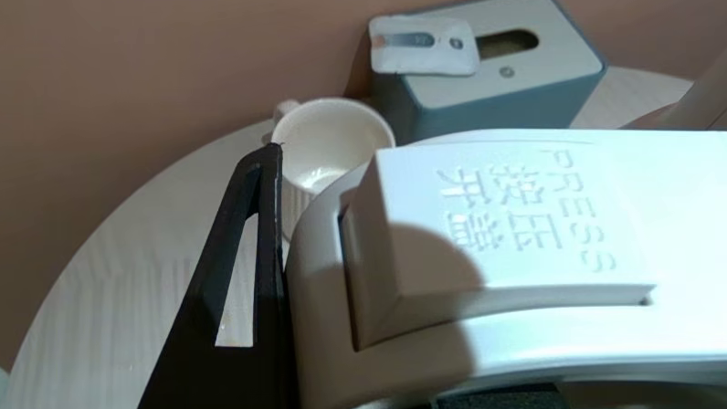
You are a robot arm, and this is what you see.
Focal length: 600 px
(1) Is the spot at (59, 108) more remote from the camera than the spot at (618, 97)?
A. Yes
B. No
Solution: B
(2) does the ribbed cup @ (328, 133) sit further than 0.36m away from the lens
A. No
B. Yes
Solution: B
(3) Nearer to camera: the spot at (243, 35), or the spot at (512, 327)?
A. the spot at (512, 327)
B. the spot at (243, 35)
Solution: A
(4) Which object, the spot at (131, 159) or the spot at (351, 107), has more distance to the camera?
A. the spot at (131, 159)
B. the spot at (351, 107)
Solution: A
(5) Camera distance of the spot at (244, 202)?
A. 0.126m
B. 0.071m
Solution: A
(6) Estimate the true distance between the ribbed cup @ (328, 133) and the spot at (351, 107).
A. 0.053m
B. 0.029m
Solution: B
